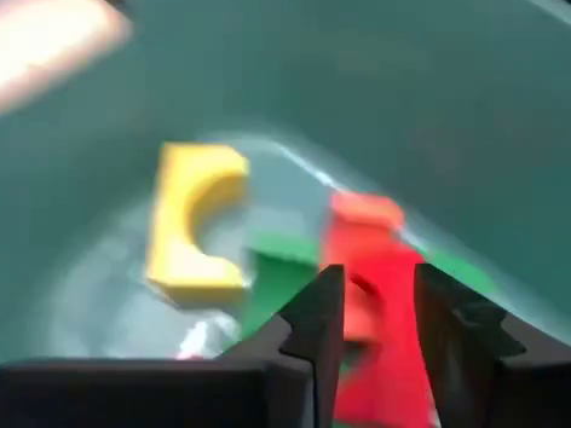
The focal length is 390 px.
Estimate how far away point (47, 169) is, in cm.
13.7
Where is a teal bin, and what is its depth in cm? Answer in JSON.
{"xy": [461, 102], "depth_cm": 14.9}
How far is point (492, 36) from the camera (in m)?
0.128
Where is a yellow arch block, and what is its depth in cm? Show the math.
Pixel: (202, 168)
Edge pixels: (196, 301), (199, 144)
Span in the image = sqrt((199 - 196)^2 + (301 - 144)^2) = 157 px
Physical span: about 6.9 cm
Distance = focal length * physical span / span in the image = 390 * 6.9 / 157 = 17.1 cm
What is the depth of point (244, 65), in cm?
17.7
